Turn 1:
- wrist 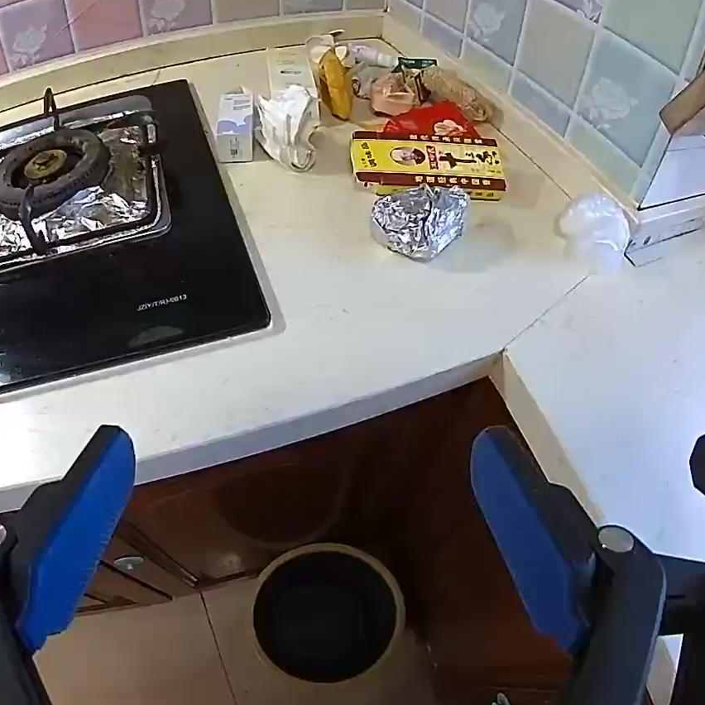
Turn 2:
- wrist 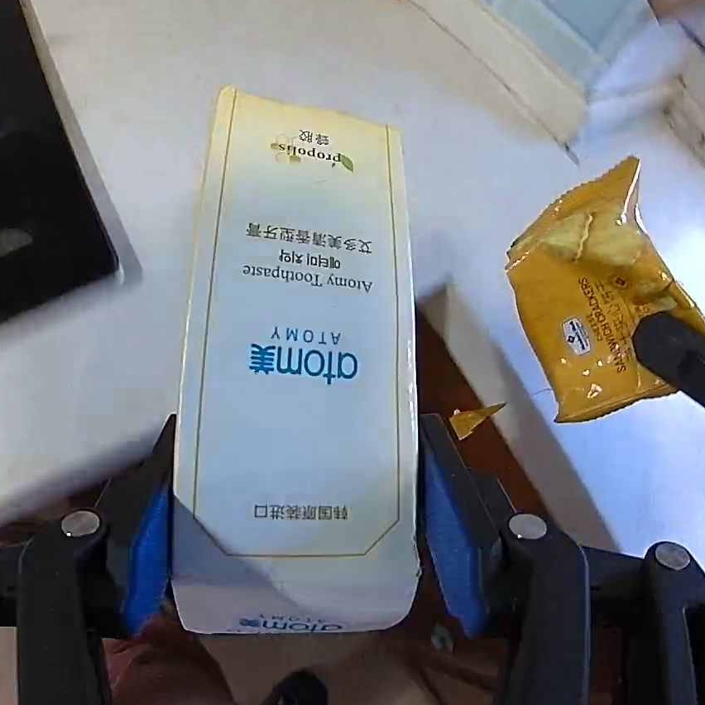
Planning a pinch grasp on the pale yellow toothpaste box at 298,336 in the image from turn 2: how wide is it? 5cm
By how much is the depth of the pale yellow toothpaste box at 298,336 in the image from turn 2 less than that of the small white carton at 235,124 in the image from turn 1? 37cm
